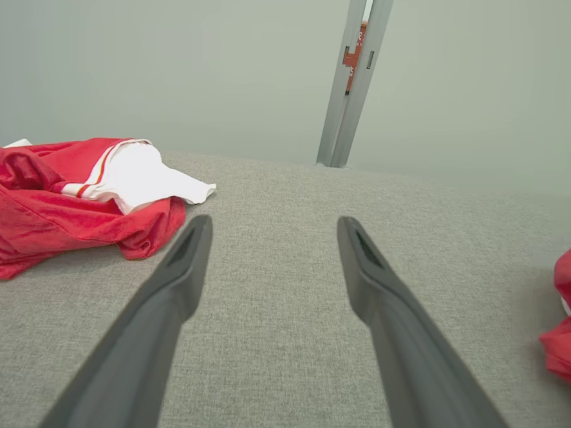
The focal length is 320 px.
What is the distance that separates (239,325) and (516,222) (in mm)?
358

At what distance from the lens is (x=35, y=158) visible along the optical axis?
211mm

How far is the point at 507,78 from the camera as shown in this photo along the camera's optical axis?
0.69 metres

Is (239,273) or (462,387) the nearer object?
(462,387)

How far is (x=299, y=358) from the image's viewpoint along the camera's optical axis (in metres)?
0.20

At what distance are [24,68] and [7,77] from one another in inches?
1.86

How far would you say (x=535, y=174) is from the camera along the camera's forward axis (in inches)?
32.84

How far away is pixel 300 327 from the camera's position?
0.704 ft

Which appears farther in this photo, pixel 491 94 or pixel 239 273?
pixel 491 94

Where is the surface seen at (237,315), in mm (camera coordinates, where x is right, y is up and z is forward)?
(-33, -70, 215)

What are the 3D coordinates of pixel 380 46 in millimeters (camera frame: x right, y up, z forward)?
(190, 338, 637)

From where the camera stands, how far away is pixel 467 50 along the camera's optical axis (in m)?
0.65

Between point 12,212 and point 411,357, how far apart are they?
24.3cm

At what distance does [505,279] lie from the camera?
28.9cm

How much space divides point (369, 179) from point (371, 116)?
33.4cm

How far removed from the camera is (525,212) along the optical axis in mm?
420

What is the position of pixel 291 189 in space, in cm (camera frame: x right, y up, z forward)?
(0.6, 2.9, 36.8)

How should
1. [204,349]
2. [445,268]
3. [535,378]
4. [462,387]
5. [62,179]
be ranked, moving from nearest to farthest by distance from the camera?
[462,387], [204,349], [535,378], [62,179], [445,268]

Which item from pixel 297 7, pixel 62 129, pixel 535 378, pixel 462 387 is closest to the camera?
pixel 462 387

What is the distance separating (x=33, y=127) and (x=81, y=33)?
0.25 meters

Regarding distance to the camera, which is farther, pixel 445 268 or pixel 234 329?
pixel 445 268

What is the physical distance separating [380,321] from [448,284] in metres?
0.23

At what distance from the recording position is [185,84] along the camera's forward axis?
2.101ft
